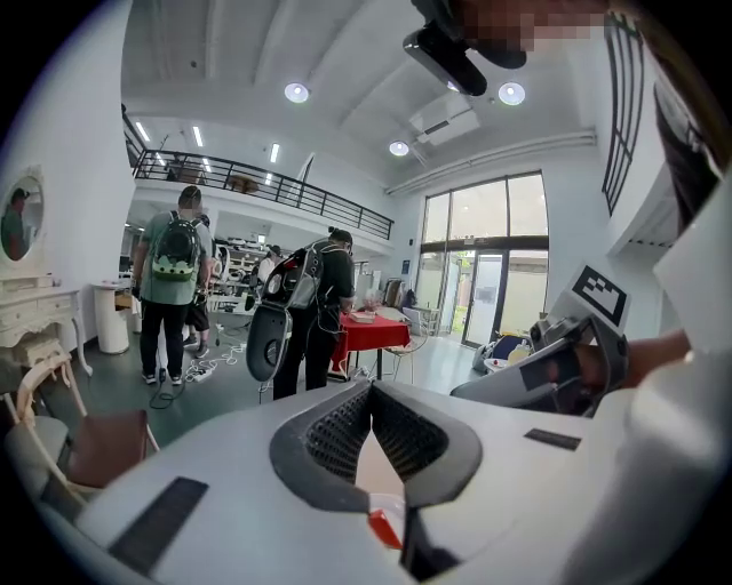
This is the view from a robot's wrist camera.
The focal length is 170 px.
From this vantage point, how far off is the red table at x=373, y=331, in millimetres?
1419
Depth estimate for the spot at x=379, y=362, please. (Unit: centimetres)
169.1
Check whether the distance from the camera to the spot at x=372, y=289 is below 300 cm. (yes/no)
no
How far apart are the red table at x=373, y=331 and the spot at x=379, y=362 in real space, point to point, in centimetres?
47.2
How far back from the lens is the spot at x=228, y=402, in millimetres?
1024
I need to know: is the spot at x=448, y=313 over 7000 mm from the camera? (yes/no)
no
